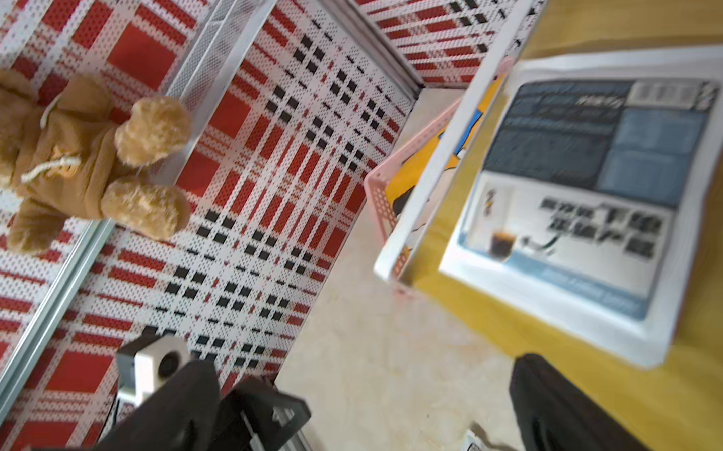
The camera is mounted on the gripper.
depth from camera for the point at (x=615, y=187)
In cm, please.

14.1 cm

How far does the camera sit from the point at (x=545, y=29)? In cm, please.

20.0 cm

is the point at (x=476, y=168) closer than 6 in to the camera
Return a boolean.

False

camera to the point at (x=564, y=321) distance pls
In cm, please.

14.0 cm

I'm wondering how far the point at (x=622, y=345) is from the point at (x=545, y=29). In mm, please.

171 mm

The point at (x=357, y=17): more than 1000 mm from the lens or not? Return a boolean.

False

